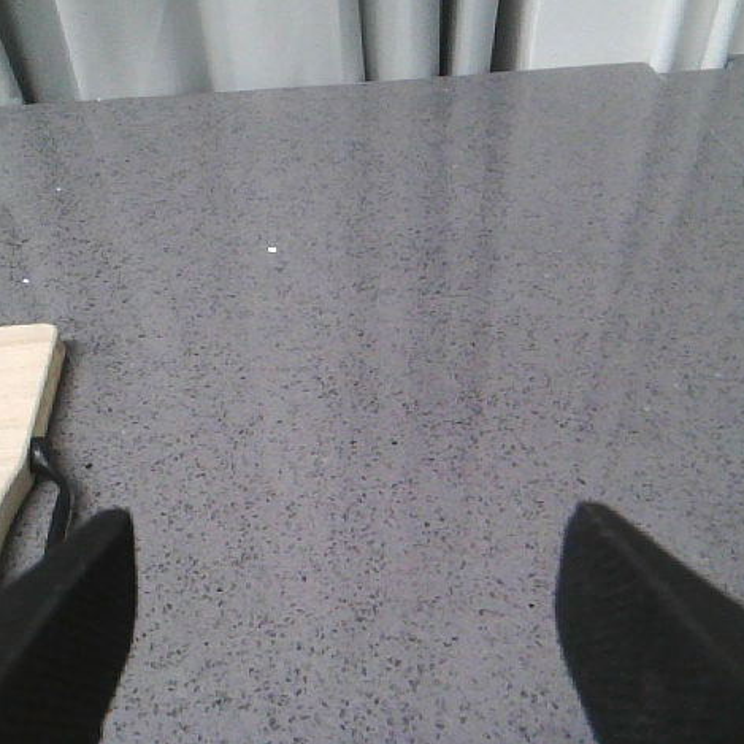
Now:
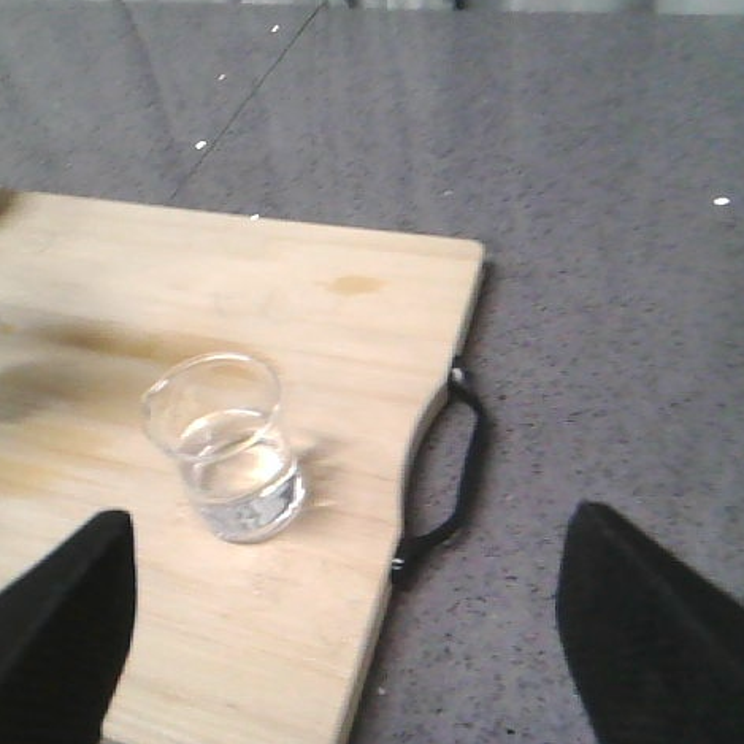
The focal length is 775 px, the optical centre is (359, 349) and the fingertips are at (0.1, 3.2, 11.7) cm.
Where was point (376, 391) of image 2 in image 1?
out of view
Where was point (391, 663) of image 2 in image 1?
out of view
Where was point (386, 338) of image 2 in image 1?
out of view
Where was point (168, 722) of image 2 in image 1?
out of view
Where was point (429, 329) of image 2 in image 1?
[2, 418]
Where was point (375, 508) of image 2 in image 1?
out of view
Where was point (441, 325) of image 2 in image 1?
[16, 412]
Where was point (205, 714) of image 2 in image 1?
out of view
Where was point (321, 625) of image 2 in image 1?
out of view
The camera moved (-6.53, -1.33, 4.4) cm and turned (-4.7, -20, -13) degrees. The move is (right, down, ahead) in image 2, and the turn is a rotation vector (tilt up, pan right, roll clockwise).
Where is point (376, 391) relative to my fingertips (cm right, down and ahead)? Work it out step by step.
Match in image 1: out of view, so can't triangulate
Depth ≈ 34.4 cm
Right of the camera = (x - centre x) * depth / focal length = (376 - 359) * 34.4 / 775 = 0.8 cm
Down from the camera = (y - centre y) * depth / focal length = (391 - 349) * 34.4 / 775 = 1.9 cm
From the fingertips = (right, down, depth) - fingertips = (0.8, 1.9, 34.4) - (0.1, 3.2, 11.7) = (0.7, -1.3, 22.7) cm
Between the fingers? no
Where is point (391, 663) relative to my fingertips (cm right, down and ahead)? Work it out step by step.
Match in image 1: out of view, so can't triangulate
Depth ≈ 27.8 cm
Right of the camera = (x - centre x) * depth / focal length = (391 - 359) * 27.8 / 775 = 1.1 cm
Down from the camera = (y - centre y) * depth / focal length = (663 - 349) * 27.8 / 775 = 11.3 cm
From the fingertips = (right, down, depth) - fingertips = (1.1, 11.3, 27.8) - (0.1, 3.2, 11.7) = (1.0, 8.1, 16.1) cm
Between the fingers? no
